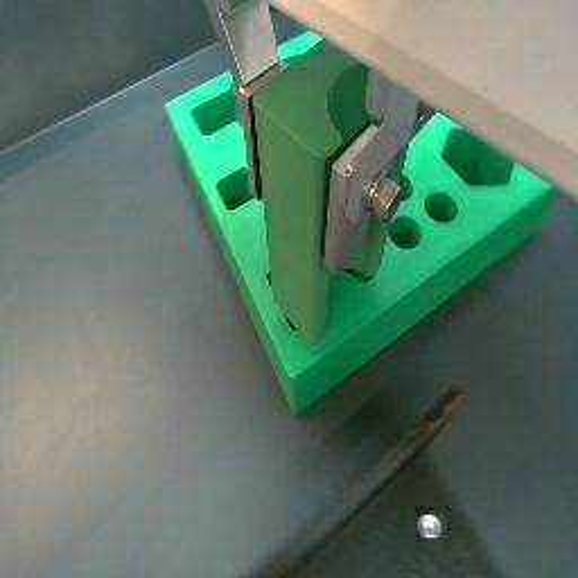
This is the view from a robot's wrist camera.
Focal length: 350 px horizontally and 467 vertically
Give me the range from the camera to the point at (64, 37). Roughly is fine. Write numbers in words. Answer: fourteen inches
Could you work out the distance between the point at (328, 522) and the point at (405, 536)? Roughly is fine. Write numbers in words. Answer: three inches
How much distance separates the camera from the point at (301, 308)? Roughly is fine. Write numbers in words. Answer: seven inches
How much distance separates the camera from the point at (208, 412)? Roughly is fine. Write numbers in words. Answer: ten inches
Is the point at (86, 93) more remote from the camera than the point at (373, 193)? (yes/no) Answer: yes
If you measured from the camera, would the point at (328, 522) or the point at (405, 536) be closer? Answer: the point at (328, 522)
